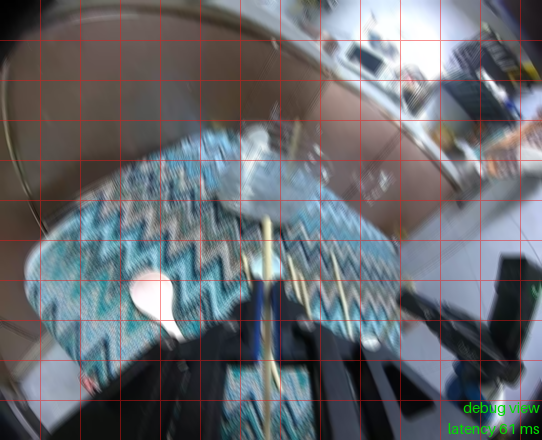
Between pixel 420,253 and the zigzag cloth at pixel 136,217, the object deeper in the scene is pixel 420,253.
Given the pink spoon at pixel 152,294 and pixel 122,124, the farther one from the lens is pixel 122,124.
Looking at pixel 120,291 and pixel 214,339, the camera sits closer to pixel 214,339.
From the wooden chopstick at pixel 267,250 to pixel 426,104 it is 170.6 centimeters.
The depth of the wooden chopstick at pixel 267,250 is 13.6 centimeters.
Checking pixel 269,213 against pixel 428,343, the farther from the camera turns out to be pixel 428,343.
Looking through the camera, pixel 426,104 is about 97.7 centimeters away.
